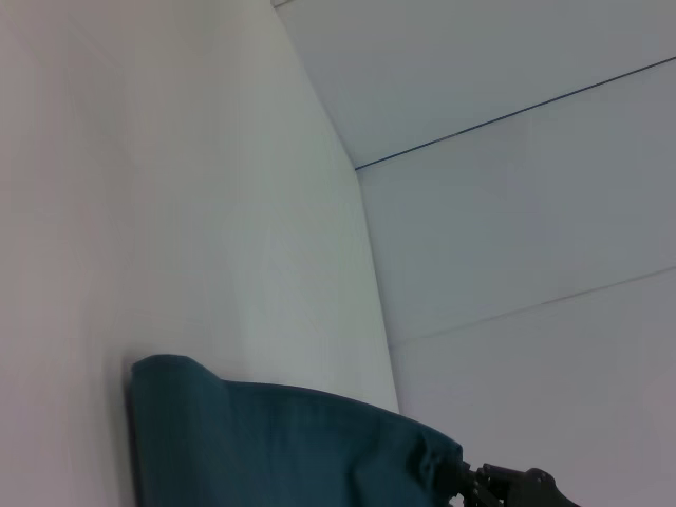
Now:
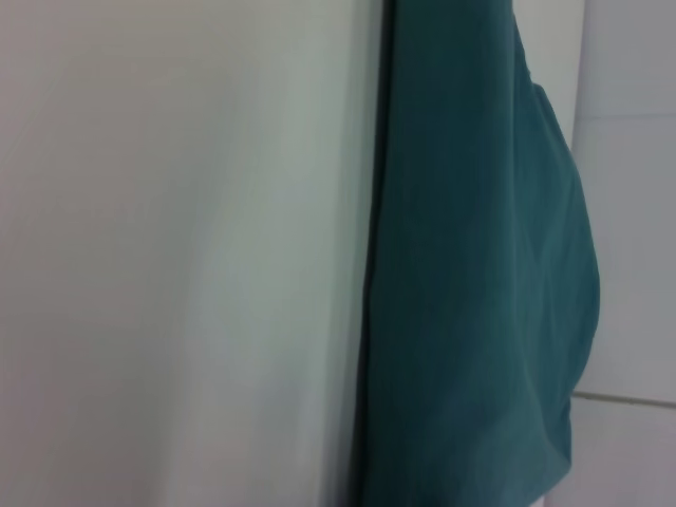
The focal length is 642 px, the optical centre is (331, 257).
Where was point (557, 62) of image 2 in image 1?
[348, 327]
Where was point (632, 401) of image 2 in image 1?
out of view
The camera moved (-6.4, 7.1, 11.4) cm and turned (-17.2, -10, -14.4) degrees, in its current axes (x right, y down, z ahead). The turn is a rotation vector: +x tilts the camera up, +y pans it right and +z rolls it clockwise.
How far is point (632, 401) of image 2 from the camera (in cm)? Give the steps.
Same point in image 1: out of view, so can't triangulate
Depth ≈ 72.4 cm
